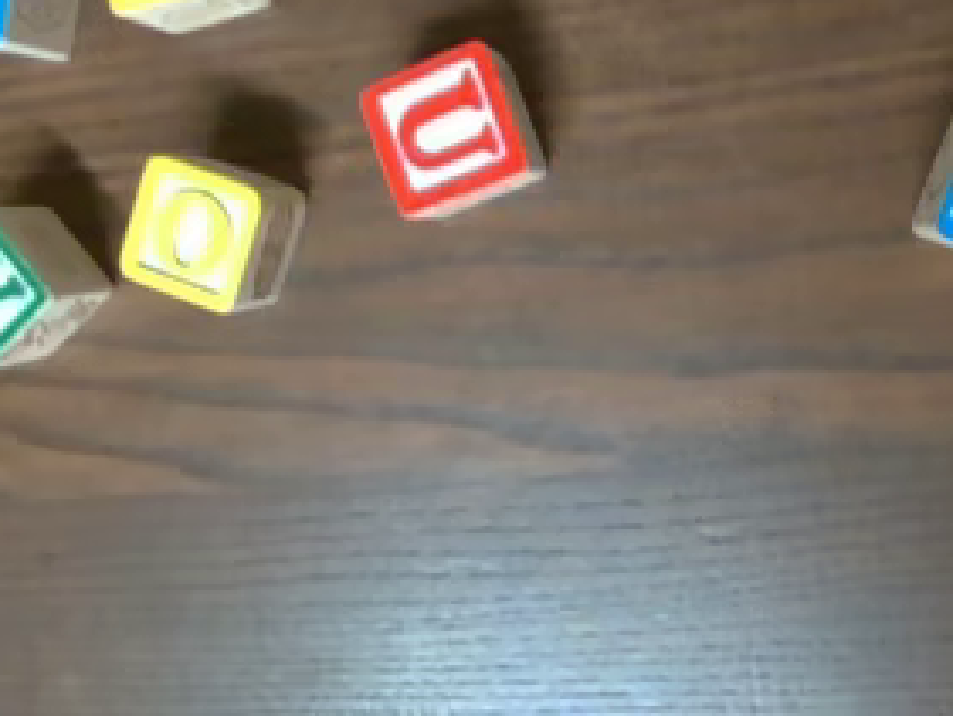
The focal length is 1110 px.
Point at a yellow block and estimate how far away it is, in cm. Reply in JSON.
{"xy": [198, 212], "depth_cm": 25.2}
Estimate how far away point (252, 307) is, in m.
0.268
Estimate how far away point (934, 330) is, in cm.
24.6
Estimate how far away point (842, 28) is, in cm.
24.3
